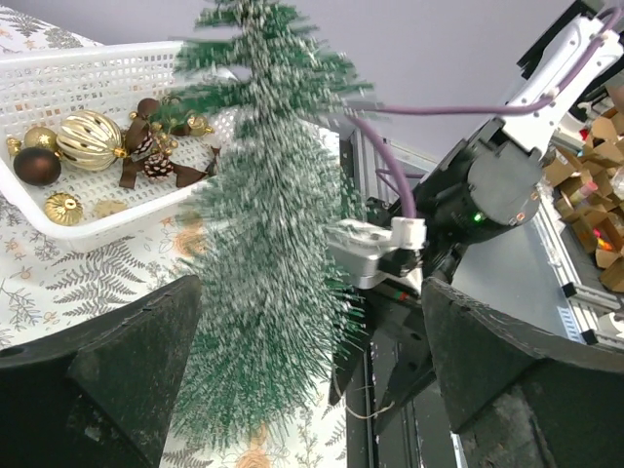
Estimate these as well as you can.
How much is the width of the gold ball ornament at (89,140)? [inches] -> Probably around 2.9 in.
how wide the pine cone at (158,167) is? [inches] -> About 1.4 in across.
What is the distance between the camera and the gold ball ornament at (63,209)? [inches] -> 17.6 in or so.
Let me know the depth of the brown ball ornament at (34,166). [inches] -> Depth: 17.6 in.
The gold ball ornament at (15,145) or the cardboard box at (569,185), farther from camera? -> The cardboard box is deeper.
